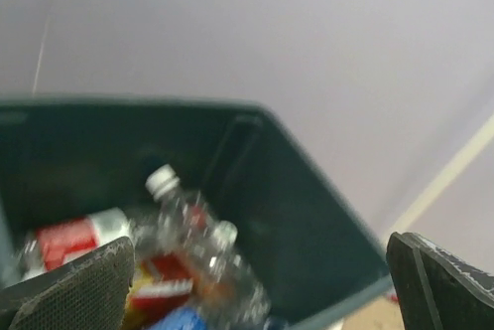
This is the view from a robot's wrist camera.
Question: If you ran np.fliplr on the photo, which side would the red label at (67, 238) appear on, right or left?
Answer: right

Question: An arrow drawn on the photo from the red label at (67, 238) to the white cap at (161, 181) points which way horizontally, left or right?
Answer: right

Question: Looking at a transparency of this image from its reverse side, is the bin at (59, 151) to the right or left?
Answer: right

